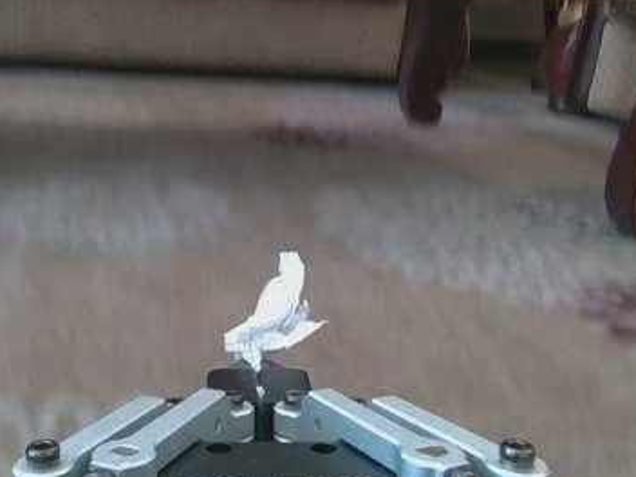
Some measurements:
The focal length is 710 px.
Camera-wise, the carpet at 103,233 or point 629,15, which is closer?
The carpet at 103,233.
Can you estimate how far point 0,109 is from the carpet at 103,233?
About 0.70 m.
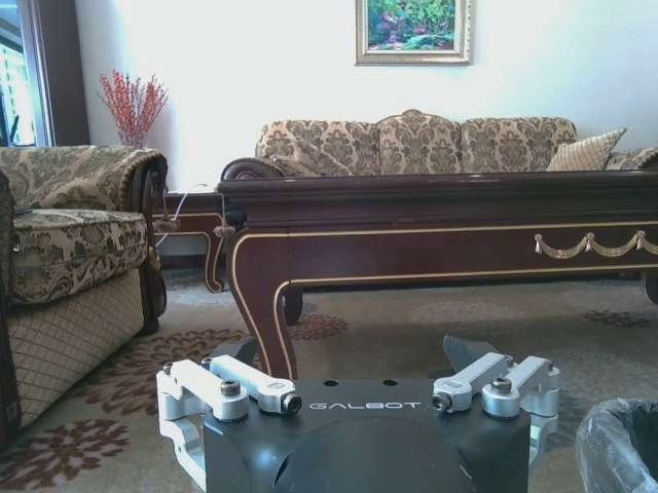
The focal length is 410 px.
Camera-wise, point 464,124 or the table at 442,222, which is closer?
The table at 442,222.
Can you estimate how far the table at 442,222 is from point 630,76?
About 3.00 m.
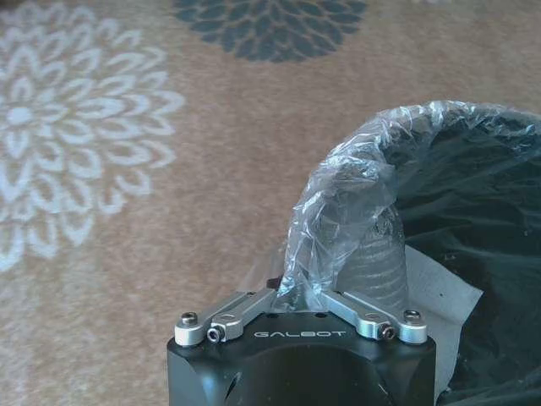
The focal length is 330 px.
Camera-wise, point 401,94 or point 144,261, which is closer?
Point 144,261.
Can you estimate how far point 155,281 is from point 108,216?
About 0.11 m.
